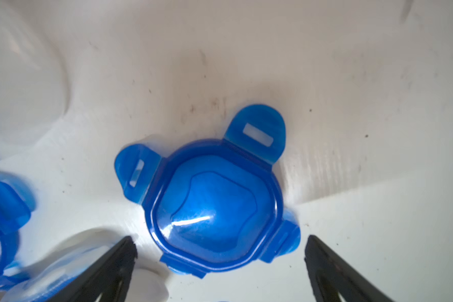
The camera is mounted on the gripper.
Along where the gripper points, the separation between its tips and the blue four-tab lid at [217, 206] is 0.7 in.
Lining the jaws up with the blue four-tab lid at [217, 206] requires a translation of 0.0 in left and 0.4 in up.
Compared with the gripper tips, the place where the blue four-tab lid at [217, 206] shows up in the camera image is higher.
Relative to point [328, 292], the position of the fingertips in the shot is higher.
